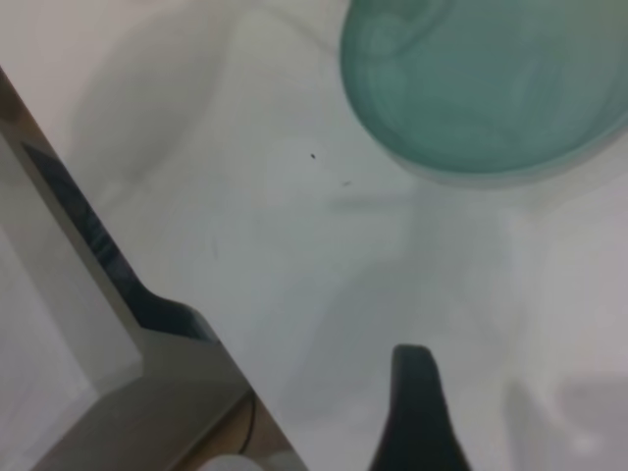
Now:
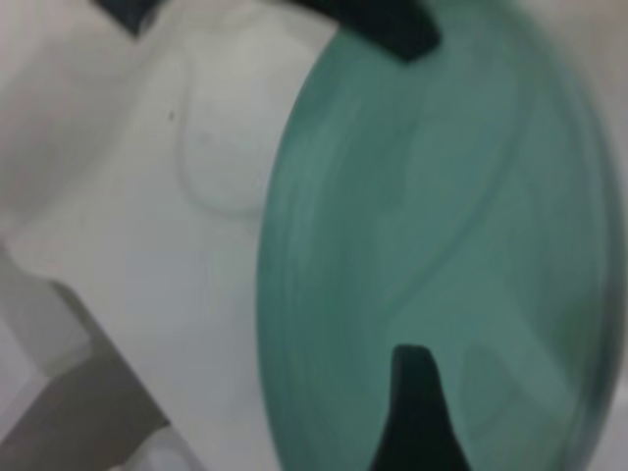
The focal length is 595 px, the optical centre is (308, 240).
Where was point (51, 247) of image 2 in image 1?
[182, 274]
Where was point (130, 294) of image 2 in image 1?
[263, 327]
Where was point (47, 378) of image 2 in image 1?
[99, 393]
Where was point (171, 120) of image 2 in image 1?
[312, 165]
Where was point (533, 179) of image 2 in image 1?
out of view
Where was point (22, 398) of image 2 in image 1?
[71, 412]
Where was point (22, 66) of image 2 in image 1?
[158, 98]
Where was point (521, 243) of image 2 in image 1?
out of view
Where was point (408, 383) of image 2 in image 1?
on the gripper
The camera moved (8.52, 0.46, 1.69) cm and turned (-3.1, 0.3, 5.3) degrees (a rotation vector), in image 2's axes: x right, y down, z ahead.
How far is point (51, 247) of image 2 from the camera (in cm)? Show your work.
Match in image 1: (182, 274)
Lens distortion: small
Without the rotation = (182, 274) rotated by (3.1, -0.3, -5.3) degrees = (181, 253)
Disparity in x = 181 - 51 = 130 px
Pixels from centre = 181 - 308 = -127 px
Depth = (focal length * move right - pixels from centre * move ahead) / disparity = (595 * 8.52 - (-127) * 1.69) / 130 = (5069.4 - (-214.63)) / 130 = 5284.03 / 130 = 40.6 cm
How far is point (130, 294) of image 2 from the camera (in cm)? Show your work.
Match in image 1: (263, 327)
Lens distortion: small
Without the rotation = (263, 327) rotated by (3.1, -0.3, -5.3) degrees = (267, 298)
Disparity in x = 267 - 130 = 137 px
Pixels from centre = 267 - 308 = -41 px
Depth = (focal length * move right - pixels from centre * move ahead) / disparity = (595 * 8.52 - (-41) * 1.69) / 137 = (5069.4 - (-69.29)) / 137 = 5138.69 / 137 = 37.5 cm
